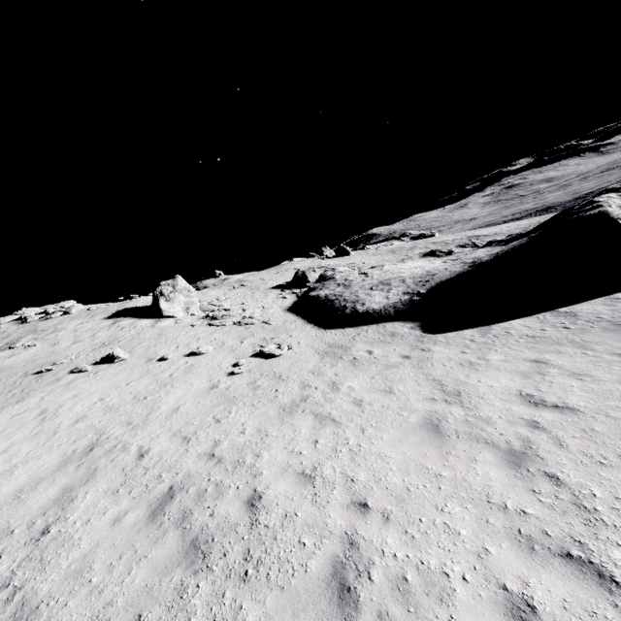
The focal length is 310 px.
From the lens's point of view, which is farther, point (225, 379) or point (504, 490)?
point (225, 379)

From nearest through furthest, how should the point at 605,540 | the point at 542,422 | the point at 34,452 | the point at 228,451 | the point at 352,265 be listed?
the point at 605,540 → the point at 542,422 → the point at 228,451 → the point at 34,452 → the point at 352,265

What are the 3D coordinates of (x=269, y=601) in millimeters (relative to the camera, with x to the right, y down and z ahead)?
(-524, 3691, 3943)

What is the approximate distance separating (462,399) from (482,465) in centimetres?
272

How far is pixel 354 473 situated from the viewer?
599 centimetres

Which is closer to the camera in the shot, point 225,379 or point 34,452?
point 34,452

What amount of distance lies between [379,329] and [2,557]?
15524 millimetres

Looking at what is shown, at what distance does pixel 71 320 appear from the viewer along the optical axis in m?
25.0

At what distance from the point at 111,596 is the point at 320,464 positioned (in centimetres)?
378

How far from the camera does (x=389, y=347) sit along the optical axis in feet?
45.5

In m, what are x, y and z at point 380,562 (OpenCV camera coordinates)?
(0.94, 3.37, 4.16)

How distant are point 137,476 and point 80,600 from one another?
112 inches

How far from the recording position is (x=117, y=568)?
4918mm

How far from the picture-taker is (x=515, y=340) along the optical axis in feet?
39.9

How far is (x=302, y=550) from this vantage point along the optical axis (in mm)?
4551

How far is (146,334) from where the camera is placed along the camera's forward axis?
20219 millimetres

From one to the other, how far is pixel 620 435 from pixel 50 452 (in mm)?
13634

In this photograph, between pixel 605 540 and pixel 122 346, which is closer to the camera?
pixel 605 540

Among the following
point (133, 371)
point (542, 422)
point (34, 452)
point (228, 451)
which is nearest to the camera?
point (542, 422)

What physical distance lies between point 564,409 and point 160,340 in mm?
18989

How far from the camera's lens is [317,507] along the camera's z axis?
17.4 feet

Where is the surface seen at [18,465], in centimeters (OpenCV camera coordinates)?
(-797, 423, 849)

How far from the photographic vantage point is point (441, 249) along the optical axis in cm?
3547
